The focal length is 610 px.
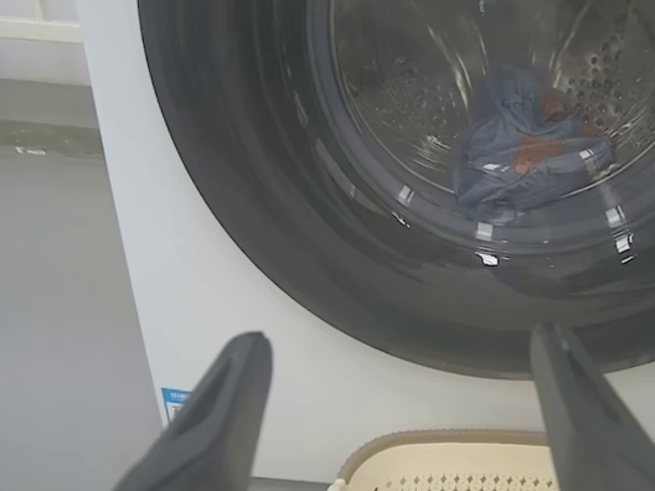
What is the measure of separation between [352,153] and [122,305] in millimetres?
609

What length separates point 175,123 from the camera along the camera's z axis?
0.42 m

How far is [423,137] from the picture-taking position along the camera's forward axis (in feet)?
1.42

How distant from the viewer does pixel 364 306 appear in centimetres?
46.7

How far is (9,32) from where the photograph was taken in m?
1.37

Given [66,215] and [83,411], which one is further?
[66,215]

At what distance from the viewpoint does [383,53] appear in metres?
0.41

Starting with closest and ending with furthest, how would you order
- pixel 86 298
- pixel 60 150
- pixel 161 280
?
pixel 161 280 < pixel 86 298 < pixel 60 150

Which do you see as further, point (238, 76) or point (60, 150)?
point (60, 150)

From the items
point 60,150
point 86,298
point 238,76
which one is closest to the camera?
point 238,76

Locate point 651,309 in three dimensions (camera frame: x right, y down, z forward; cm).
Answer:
(24.1, 4.7, 41.4)

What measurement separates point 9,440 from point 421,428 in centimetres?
47.8

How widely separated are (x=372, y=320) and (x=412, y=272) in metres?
0.05

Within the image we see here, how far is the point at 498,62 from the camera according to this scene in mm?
401

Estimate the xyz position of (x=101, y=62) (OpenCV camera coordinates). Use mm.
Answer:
(-151, -125, 447)

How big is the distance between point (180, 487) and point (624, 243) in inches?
17.02

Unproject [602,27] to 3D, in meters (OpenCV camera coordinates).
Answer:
(0.178, -0.142, 0.374)

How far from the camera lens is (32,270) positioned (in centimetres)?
102.8

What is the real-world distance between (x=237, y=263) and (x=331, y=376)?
13.5cm

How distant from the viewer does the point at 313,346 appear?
53.0 centimetres

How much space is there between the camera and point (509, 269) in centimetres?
44.6

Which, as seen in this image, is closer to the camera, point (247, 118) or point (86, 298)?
point (247, 118)

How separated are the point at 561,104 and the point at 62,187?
3.616 feet
